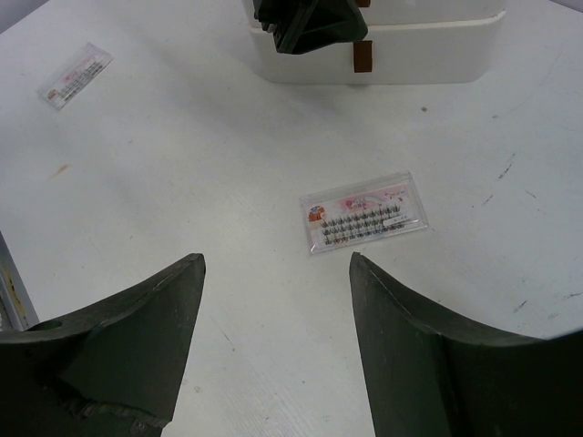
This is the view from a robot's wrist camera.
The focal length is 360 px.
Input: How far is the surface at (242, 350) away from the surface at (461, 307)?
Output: Close to 20.2 centimetres.
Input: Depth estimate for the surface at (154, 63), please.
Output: Around 53.7 centimetres.
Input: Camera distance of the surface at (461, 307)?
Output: Its depth is about 31.2 centimetres.
